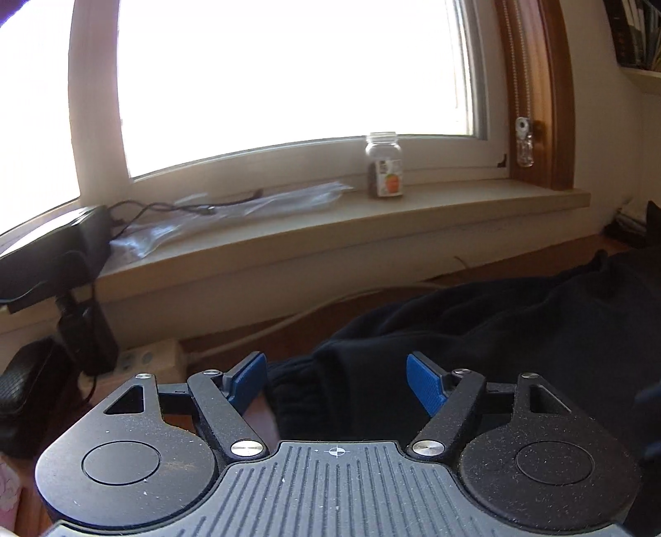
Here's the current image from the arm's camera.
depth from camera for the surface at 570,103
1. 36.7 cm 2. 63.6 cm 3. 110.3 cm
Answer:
1
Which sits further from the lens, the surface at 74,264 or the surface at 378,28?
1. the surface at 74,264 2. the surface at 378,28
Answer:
2
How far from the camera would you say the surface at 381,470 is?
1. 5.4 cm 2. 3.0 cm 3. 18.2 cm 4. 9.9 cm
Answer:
1
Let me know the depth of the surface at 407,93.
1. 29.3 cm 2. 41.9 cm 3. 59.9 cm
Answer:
2
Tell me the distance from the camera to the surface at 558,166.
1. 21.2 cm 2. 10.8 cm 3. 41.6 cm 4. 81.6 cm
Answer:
3
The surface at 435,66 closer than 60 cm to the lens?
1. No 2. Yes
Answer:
2
